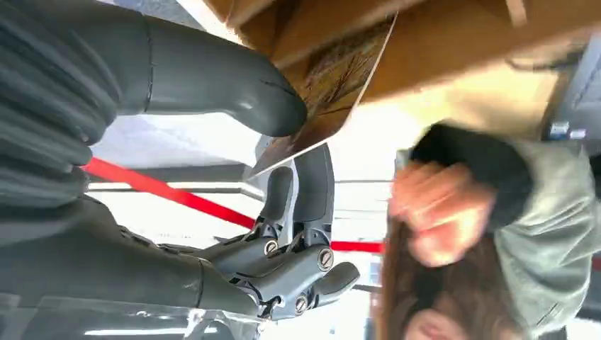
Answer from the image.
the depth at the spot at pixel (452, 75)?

The camera is 109 mm from the spot at pixel (452, 75).

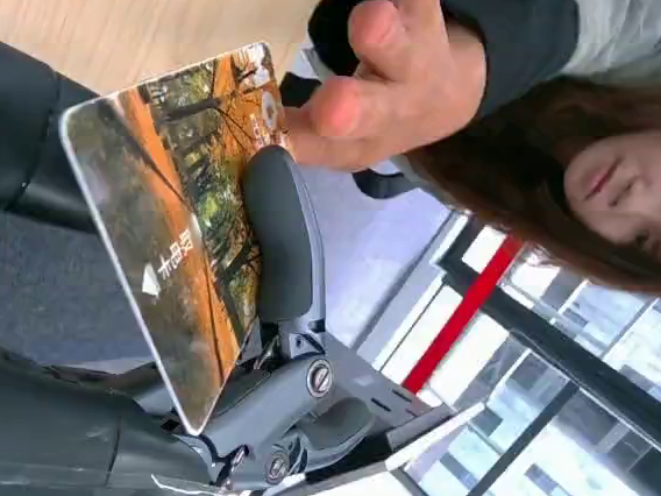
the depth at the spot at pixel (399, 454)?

The camera is 858 mm from the spot at pixel (399, 454).

